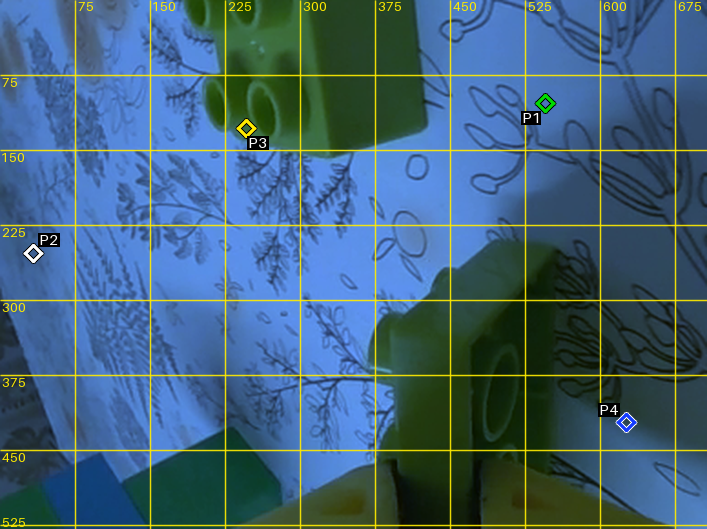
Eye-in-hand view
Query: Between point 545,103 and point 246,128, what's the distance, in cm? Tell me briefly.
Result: The segment joining point 545,103 and point 246,128 has a length of 4.9 cm.
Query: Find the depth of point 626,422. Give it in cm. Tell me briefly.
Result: Looking through the camera, point 626,422 is about 9.9 cm away.
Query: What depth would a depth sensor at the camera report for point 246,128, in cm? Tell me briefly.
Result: From the lens, point 246,128 is about 11.6 cm away.
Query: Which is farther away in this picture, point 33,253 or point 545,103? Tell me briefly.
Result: Comparing point 33,253 with point 545,103, the object at greater depth is point 33,253.
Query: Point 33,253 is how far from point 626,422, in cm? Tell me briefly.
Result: From point 626,422 to point 33,253 it is 44.5 cm.
